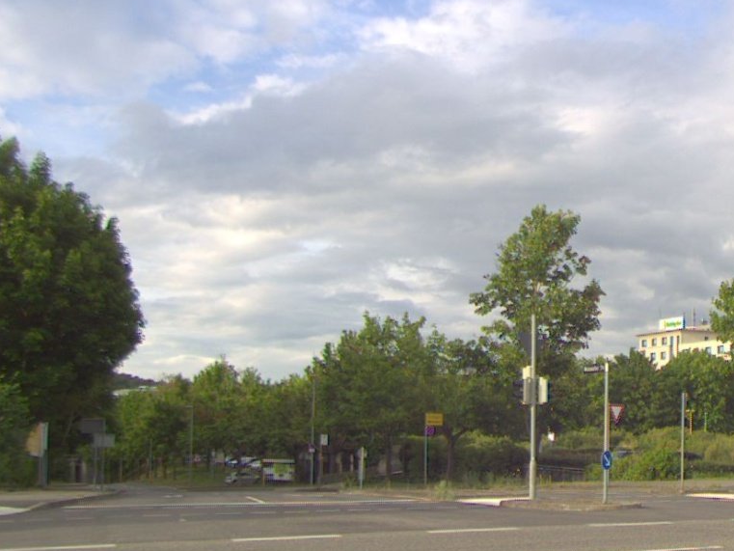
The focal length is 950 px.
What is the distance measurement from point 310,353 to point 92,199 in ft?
115

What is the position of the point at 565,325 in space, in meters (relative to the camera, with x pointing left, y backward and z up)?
(-10.04, -47.34, -2.32)

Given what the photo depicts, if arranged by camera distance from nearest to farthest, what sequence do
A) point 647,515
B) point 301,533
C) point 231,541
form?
point 231,541 < point 301,533 < point 647,515

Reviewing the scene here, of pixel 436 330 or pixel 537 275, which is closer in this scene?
pixel 537 275

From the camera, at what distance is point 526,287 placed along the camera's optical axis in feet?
159

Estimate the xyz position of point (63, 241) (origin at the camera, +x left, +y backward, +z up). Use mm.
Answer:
(10071, -35726, 938)

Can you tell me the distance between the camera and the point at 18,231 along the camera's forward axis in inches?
1390

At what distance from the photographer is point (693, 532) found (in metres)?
12.3

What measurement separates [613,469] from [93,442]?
50.1 meters

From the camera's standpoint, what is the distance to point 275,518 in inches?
599

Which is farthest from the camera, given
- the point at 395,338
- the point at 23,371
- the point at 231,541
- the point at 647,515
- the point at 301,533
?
the point at 395,338

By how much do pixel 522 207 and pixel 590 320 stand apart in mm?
6551

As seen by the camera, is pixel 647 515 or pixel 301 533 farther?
pixel 647 515

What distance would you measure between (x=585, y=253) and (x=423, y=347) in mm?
12205

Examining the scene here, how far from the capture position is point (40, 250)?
35116 millimetres

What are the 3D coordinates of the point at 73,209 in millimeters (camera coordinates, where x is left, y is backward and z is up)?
(10163, -37483, 2103)

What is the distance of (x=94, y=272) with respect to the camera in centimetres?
3770

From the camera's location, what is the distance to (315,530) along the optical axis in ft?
43.9

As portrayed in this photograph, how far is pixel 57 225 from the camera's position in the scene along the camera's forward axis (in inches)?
1475

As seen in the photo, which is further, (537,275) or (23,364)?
(537,275)

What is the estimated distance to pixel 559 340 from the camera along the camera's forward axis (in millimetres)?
45877

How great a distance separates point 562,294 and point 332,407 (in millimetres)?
20292

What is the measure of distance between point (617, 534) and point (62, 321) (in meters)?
27.8
